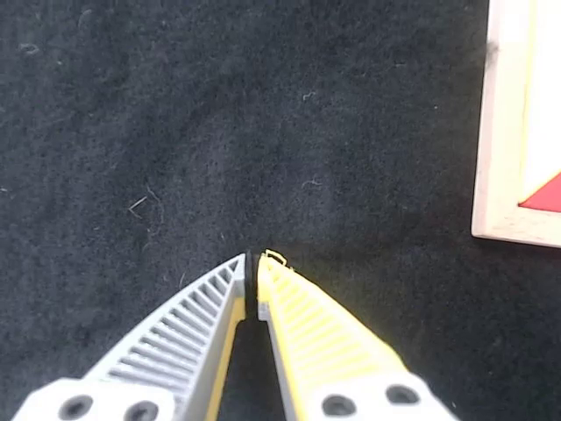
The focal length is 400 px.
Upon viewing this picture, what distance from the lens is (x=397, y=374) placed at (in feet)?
0.246

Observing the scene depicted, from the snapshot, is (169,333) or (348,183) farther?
(348,183)

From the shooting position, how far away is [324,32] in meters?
0.131

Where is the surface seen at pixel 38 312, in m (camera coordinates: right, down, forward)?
(-0.075, 0.034, 0.128)

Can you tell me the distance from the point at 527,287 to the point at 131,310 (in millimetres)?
125

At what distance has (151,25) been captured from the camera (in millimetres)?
133

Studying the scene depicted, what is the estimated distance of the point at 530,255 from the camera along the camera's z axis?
4.94 inches

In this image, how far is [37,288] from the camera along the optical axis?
0.421 feet

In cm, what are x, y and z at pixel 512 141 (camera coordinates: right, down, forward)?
(7.6, -2.0, 12.6)

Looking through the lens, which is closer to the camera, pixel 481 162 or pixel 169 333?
pixel 169 333

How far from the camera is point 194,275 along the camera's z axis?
0.417ft

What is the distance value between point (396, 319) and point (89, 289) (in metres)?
0.098

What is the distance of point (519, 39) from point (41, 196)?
162 mm

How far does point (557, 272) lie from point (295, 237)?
8.2 cm

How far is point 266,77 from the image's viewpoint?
131 mm

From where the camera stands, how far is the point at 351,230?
4.98 inches

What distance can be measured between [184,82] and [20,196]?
0.212 feet

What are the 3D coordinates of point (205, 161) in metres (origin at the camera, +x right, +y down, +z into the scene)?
(-0.021, -0.014, 0.129)

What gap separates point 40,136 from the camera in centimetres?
13.0

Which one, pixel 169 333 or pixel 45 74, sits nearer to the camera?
pixel 169 333

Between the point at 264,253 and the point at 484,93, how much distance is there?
87mm
